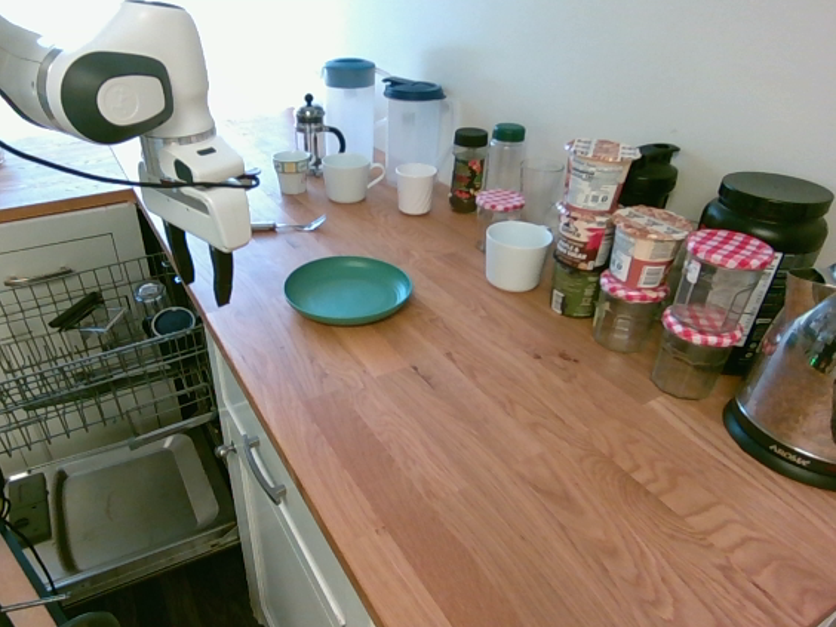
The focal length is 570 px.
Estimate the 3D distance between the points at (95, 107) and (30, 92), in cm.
8.9
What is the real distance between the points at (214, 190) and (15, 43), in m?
0.237
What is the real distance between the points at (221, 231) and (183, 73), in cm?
16.9
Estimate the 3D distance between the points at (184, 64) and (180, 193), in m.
0.151
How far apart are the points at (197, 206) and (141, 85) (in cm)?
15.1
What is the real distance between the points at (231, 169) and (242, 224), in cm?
6.2
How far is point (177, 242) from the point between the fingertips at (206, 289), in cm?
7.4
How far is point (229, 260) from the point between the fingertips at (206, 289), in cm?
8.6
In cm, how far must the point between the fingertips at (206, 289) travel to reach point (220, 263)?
8.7
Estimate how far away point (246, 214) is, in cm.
66.1
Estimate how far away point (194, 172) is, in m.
0.616
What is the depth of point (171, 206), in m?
0.718
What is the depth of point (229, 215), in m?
0.645
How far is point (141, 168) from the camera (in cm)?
73.5
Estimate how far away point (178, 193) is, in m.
0.695
